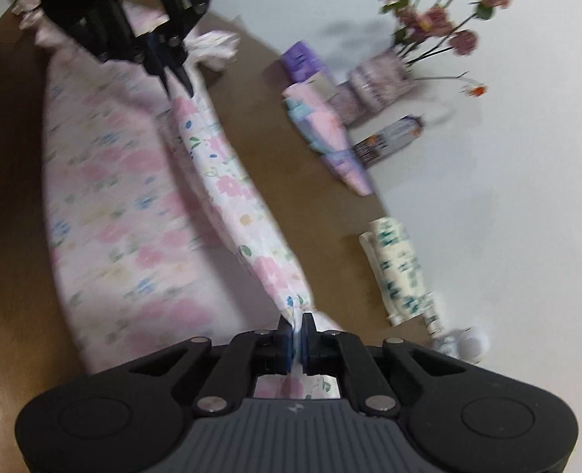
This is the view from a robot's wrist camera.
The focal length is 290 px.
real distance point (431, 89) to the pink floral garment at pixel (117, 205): 30.5 inches.
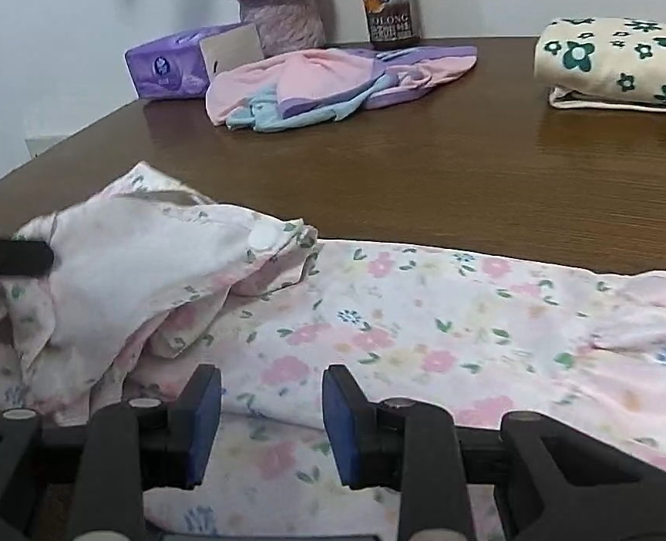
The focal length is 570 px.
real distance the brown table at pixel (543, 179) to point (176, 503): 10.6 inches.
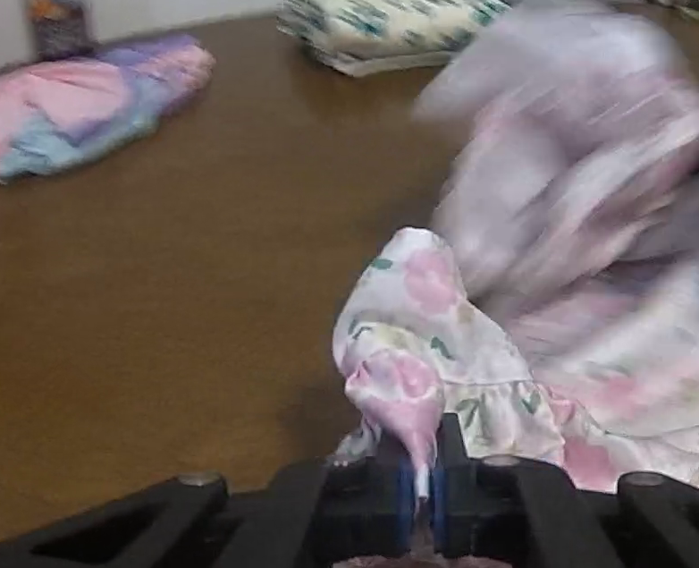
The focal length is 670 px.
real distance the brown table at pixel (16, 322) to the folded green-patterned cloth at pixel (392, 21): 14.8 inches.
